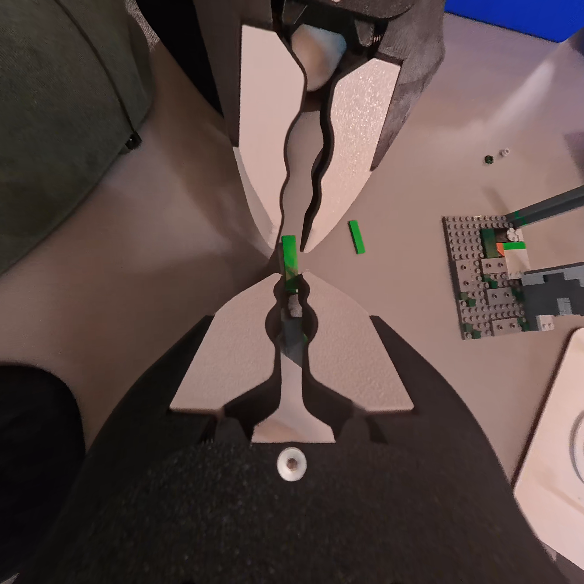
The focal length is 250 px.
Check: the spot at <237, 235> nearer than 0.4 m to camera? (Y/N) Y
Please tell me the depth of the spot at <39, 24> as seen from the camera. I need it in m. Use a full sentence. From where the picture was taken, the spot at <39, 24> is about 0.117 m away.
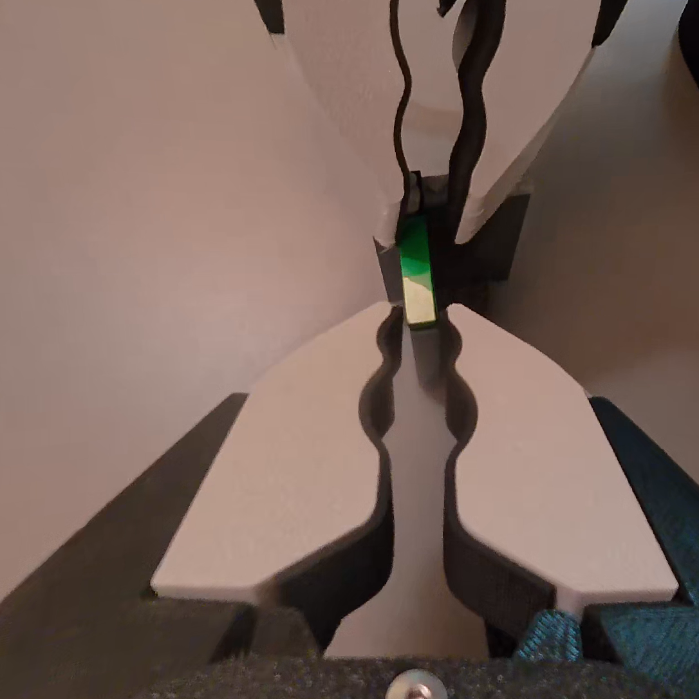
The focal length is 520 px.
Check: the spot at <333, 1> nearer than 0.07 m to camera? (Y/N) N
Please tell me the depth of the spot at <371, 60> as seen from the camera. I need it in m. Use a full sentence. From where the picture was taken, the spot at <371, 60> is about 0.105 m away.
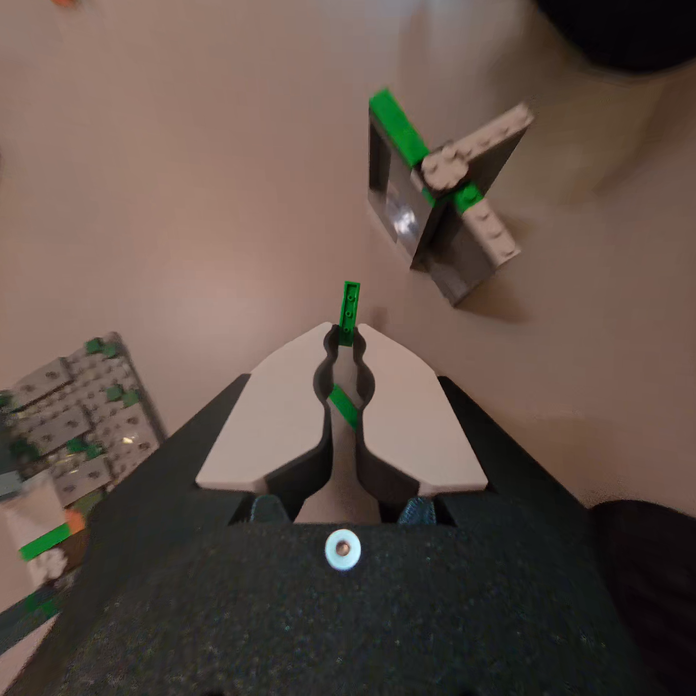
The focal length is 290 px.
Check: the spot at <42, 454> nearer than 0.1 m to camera? (Y/N) N
Please tell me the depth of the spot at <323, 506> as seen from the camera. I need it in m. Use a full sentence. From where the picture was taken, the spot at <323, 506> is about 0.163 m away.
